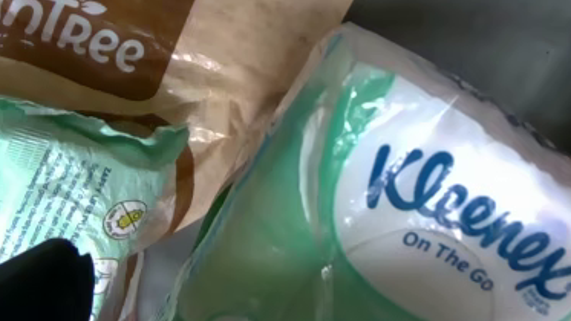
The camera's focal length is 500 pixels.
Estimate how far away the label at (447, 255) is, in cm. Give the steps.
Real span ≈ 2.6 cm
Edge pixels: (410, 313), (515, 153)
Span in pixels = √((515 − 410)² + (313 − 153)²) = 191 px
Depth = focal length × real span / span in pixels = 500 × 2.6 / 191 = 6.8 cm
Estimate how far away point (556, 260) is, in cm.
6.4
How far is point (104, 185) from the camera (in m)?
0.14
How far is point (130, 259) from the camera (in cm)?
16.3
